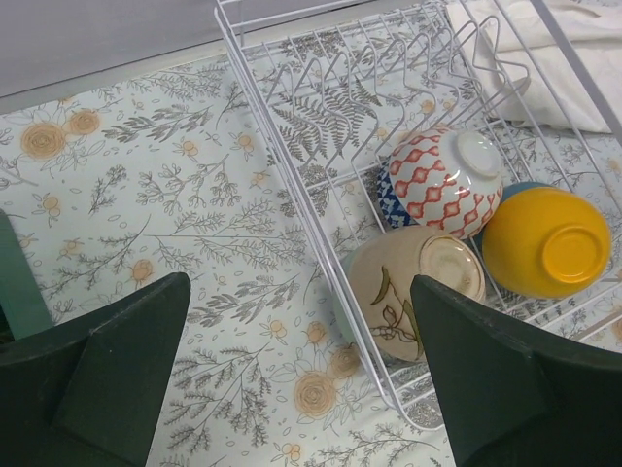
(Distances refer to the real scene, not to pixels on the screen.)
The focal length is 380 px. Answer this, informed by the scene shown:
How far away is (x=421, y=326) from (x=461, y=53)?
0.461 m

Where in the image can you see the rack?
(292, 185)

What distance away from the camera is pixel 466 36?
48.7 cm

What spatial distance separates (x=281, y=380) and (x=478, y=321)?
283mm

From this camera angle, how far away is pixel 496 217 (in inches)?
14.45

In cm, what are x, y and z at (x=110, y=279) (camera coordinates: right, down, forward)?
(-17.6, 3.9, 34.6)

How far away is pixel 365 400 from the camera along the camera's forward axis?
0.358 metres

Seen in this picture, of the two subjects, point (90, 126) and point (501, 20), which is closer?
point (90, 126)

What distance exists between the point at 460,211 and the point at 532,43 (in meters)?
0.304

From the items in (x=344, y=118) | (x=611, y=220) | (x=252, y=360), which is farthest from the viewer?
(x=611, y=220)

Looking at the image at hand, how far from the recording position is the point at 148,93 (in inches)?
15.68

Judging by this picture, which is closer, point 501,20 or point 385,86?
point 385,86

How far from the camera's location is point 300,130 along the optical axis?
16.44 inches

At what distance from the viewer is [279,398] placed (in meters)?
0.346

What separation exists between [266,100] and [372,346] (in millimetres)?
281

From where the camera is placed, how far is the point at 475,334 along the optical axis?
97 mm

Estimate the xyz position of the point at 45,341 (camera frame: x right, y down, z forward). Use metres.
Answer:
(-0.056, 0.023, 0.081)

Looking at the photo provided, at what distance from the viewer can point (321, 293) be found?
376mm

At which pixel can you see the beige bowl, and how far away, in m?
[382,268], 0.298 m
